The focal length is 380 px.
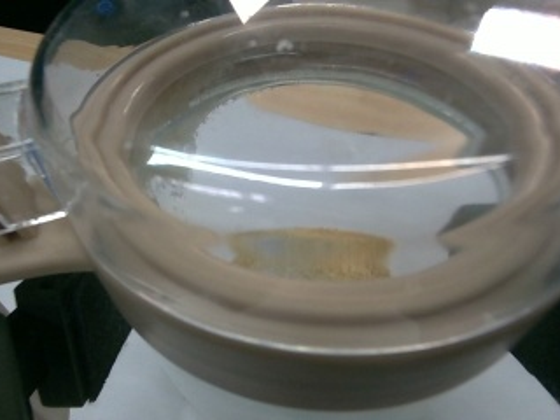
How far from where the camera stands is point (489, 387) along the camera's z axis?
0.131m

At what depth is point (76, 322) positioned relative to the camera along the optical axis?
6.4 centimetres

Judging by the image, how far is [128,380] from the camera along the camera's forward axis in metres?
0.137

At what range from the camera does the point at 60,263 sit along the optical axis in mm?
66

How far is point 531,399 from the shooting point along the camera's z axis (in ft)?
0.417

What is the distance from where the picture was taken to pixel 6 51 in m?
0.398

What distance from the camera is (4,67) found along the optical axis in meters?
0.339

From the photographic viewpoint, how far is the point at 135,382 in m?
0.136

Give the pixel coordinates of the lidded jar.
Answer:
[315,217]
